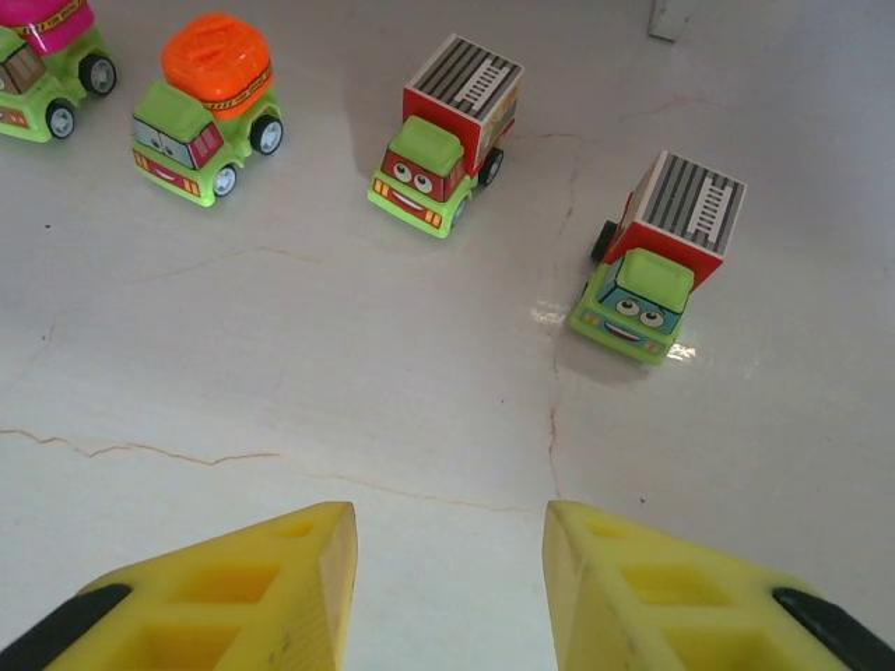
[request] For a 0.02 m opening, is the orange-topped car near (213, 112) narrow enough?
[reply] No
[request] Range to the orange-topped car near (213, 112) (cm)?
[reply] 16
